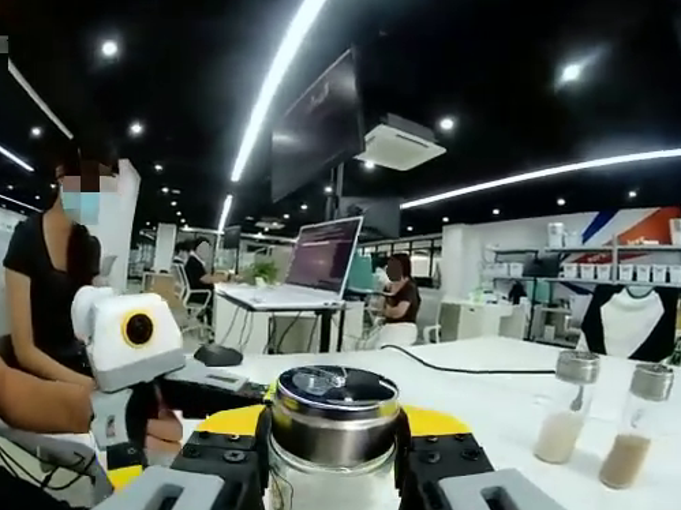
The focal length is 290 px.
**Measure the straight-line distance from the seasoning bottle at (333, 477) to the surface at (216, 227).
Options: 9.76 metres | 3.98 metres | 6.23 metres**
6.23 metres

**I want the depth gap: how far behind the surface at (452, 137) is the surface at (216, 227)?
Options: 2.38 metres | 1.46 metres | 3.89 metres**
2.38 metres

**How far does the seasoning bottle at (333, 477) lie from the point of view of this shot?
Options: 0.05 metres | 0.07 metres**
0.07 metres

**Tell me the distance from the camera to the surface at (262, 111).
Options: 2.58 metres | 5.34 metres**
2.58 metres

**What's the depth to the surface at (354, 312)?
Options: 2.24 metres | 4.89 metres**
2.24 metres

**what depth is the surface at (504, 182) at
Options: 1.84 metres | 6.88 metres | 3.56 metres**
3.56 metres

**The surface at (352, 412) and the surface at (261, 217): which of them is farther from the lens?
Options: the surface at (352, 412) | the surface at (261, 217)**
the surface at (261, 217)

